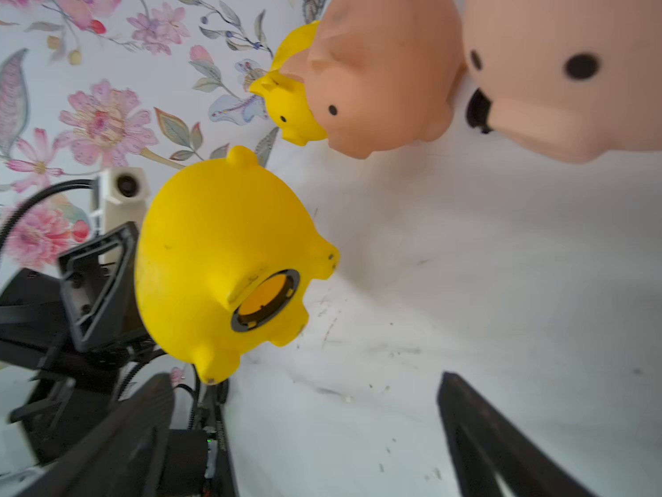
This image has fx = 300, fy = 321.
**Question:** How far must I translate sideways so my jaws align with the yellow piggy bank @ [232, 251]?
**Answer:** 3 centimetres left.

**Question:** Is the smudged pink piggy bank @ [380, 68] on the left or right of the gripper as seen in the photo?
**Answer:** Right.

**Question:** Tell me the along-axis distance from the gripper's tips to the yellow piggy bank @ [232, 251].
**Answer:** 5 centimetres.

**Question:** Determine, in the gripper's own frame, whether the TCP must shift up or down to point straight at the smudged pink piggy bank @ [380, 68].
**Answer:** Up.

